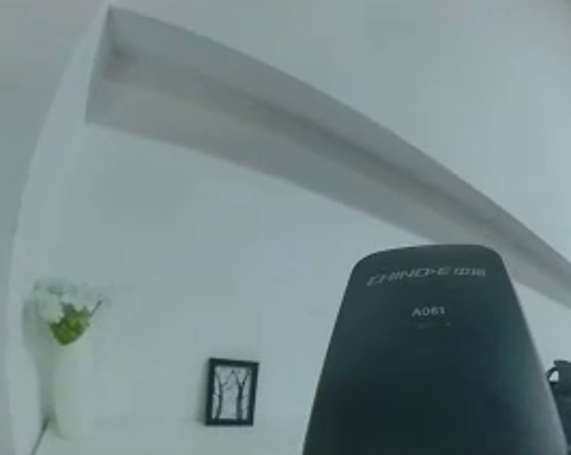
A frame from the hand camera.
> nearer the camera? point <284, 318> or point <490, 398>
point <490, 398>
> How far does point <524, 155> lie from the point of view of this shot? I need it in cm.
91.8
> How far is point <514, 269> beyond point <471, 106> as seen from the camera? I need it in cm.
29.8
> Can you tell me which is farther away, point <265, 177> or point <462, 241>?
point <462, 241>
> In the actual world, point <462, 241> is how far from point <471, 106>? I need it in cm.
44.7
